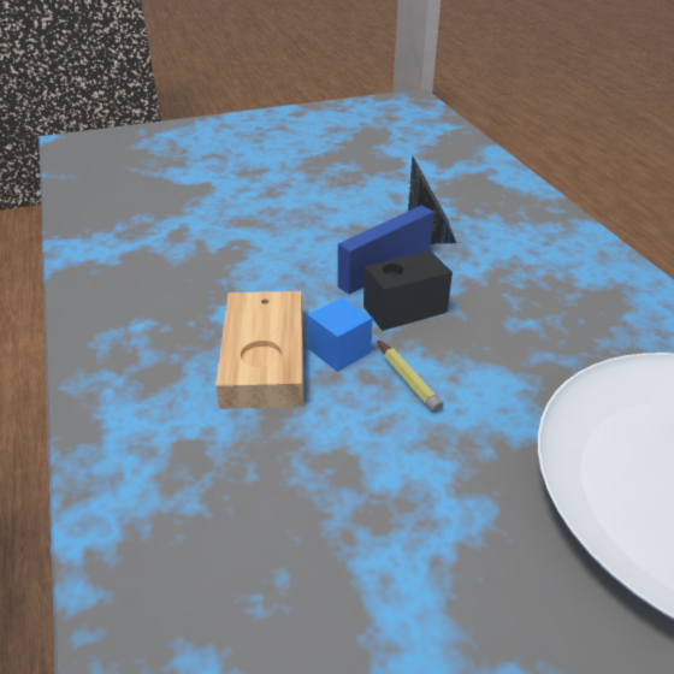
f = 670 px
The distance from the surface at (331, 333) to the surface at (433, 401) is 9 centimetres.
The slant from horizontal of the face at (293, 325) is 0 deg.
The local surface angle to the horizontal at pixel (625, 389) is 26 deg.
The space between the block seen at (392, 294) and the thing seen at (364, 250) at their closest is 2 centimetres.
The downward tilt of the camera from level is 39 deg.
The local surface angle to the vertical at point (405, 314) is 0 deg.
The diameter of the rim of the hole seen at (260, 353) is 3 centimetres.
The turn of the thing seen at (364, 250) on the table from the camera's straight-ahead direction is 49 deg.
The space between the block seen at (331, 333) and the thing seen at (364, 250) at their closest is 5 centimetres.
